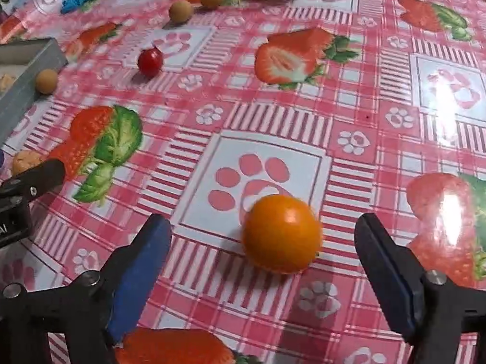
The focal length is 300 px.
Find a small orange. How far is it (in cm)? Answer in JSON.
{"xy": [281, 232], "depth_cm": 11.2}
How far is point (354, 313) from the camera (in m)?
0.116
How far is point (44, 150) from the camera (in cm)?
19.7
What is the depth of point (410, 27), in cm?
25.1
